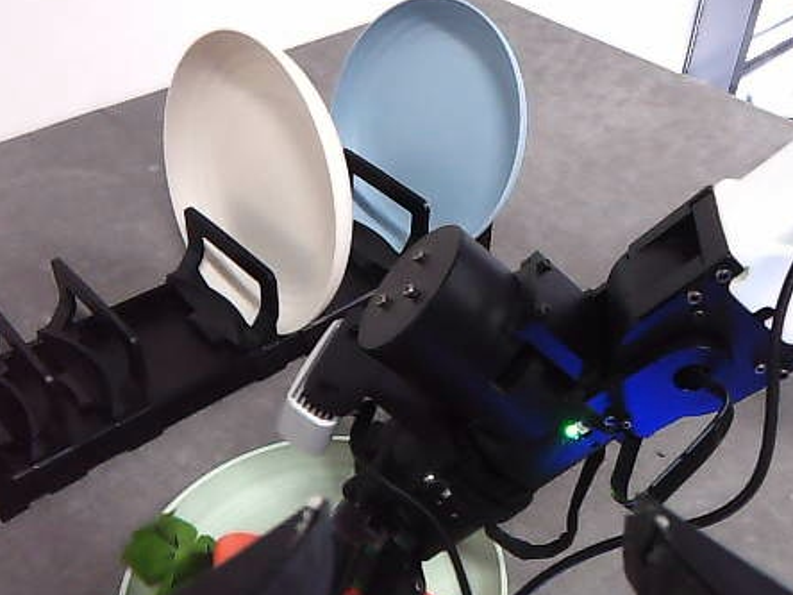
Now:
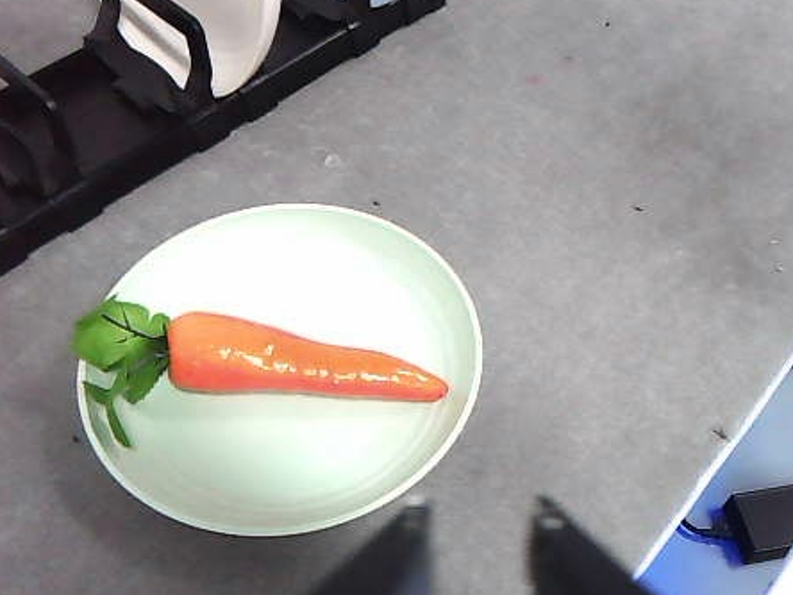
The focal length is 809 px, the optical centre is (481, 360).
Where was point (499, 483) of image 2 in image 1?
out of view
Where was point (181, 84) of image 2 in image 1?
[249, 322]
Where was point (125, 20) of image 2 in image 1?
[207, 263]
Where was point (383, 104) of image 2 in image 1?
hidden
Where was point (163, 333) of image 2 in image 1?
[207, 552]
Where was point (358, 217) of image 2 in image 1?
hidden
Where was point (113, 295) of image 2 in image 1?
[164, 514]
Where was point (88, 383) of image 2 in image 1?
out of view
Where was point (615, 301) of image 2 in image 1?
hidden
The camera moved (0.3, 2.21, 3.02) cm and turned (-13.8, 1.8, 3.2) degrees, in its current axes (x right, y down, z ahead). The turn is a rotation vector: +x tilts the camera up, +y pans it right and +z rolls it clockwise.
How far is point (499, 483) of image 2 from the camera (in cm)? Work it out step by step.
In image 1: out of view, so can't triangulate
Depth by eye ≈ 40.7 cm
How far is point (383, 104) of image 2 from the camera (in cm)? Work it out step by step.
In image 1: hidden, so can't triangulate
Depth by eye ≈ 54.8 cm
